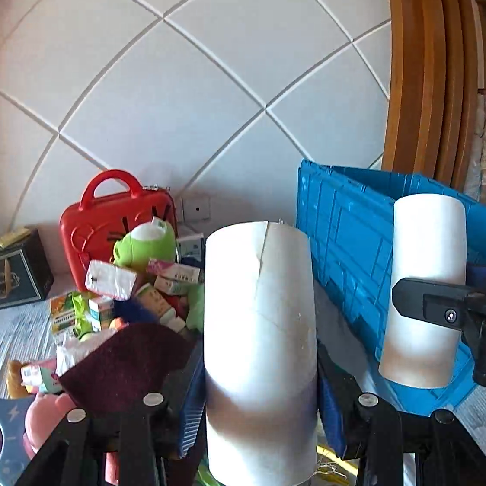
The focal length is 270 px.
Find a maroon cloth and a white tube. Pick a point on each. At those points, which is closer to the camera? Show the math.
Maroon cloth: pixel (121, 369), depth ≈ 27.5 cm
White tube: pixel (259, 356), depth ≈ 9.6 cm
Compare the depths: 9.6 < 27.5
Closer to the camera: white tube
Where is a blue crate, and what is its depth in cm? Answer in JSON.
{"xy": [350, 257], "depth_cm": 47.5}
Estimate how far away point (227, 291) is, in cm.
10.5
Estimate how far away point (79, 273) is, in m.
0.55
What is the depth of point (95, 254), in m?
0.55
